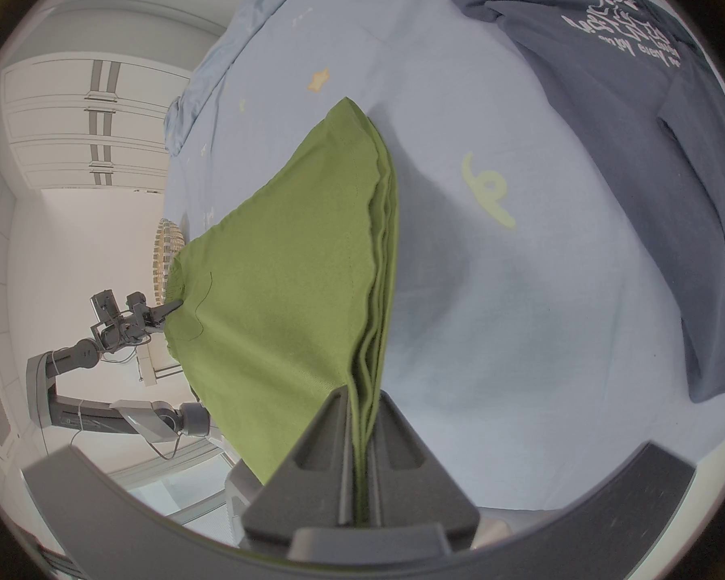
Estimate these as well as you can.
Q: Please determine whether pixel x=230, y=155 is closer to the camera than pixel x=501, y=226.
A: nope
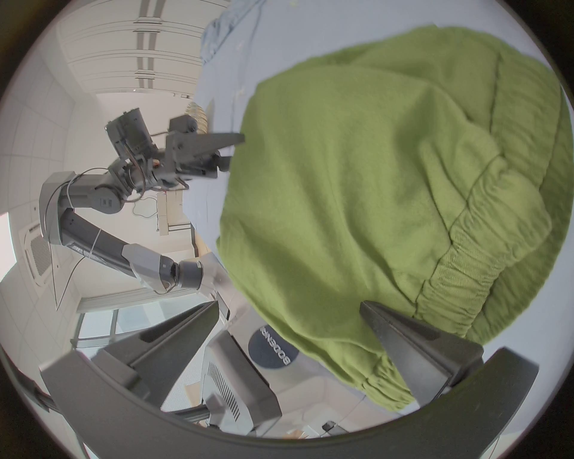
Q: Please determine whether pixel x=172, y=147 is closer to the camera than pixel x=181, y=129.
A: yep
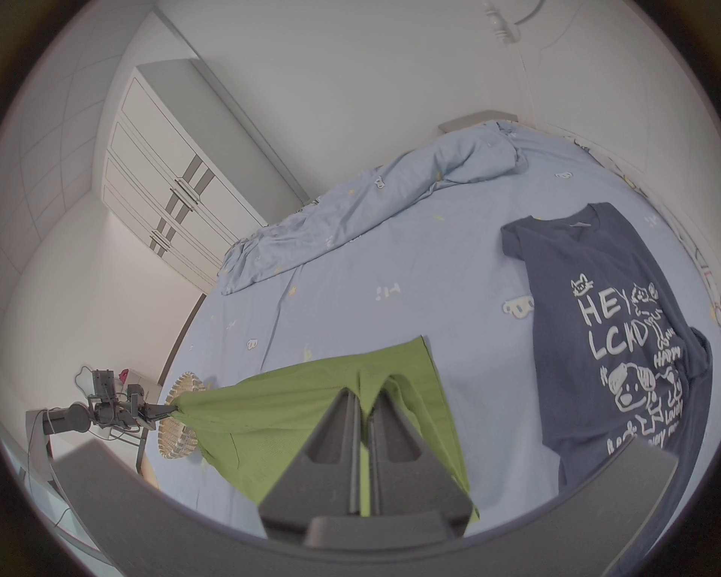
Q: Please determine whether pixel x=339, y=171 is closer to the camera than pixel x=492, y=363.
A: nope
